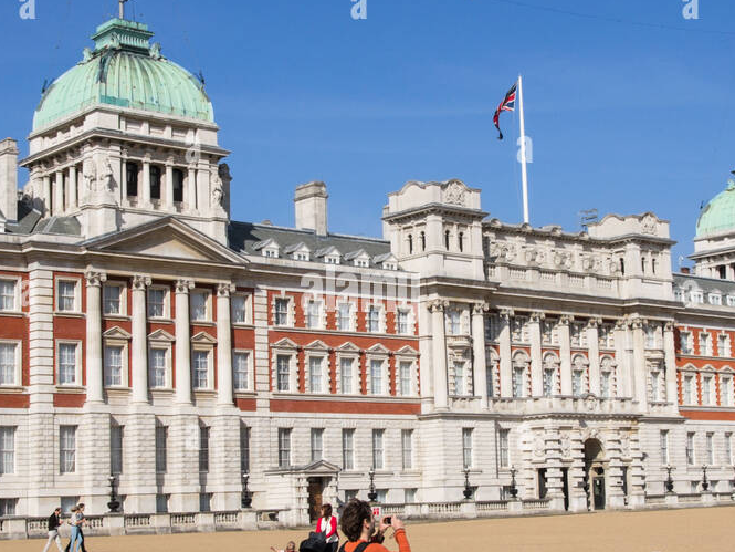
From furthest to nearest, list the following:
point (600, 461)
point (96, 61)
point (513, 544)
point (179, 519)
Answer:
point (600, 461), point (96, 61), point (179, 519), point (513, 544)

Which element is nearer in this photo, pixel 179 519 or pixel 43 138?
pixel 179 519

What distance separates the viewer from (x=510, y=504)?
70.1 metres

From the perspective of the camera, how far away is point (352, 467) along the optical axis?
7061 cm

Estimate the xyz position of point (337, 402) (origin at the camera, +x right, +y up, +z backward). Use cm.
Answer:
(-160, -676, -7042)

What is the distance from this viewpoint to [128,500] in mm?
60415

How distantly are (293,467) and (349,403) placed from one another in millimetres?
6877

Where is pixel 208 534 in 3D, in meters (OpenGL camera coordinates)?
(-6.52, -10.59, -53.51)

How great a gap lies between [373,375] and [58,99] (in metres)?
22.2

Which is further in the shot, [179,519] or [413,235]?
[413,235]

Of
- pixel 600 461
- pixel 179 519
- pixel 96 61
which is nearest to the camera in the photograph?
pixel 179 519

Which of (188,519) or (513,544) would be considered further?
(188,519)

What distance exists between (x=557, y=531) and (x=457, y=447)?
22.2m

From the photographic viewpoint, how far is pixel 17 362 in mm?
59541

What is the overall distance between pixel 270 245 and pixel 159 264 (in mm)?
8340

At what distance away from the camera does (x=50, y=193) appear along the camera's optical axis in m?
67.4

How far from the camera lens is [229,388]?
64.8 meters

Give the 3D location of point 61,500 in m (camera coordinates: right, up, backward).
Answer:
(-13.78, -10.09, -58.82)

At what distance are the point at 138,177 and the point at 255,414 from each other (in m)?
13.1

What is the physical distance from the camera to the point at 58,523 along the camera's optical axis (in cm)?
4227

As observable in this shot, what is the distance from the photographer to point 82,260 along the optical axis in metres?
61.1

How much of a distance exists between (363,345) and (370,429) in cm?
462

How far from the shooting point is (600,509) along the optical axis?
7789 cm
